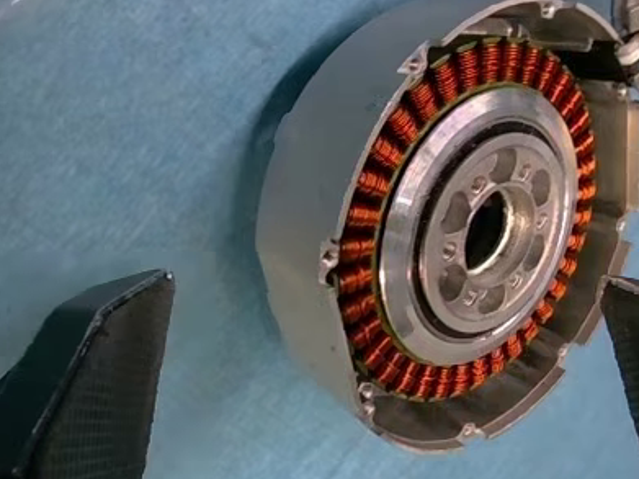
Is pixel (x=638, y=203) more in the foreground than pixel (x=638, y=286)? no
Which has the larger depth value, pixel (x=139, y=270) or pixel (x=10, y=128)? Farther: pixel (x=139, y=270)
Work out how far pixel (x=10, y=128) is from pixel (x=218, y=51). roughly 39 millimetres
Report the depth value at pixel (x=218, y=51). It's roughly 118 millimetres from the lens.
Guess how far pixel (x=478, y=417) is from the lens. About 148 millimetres from the camera.
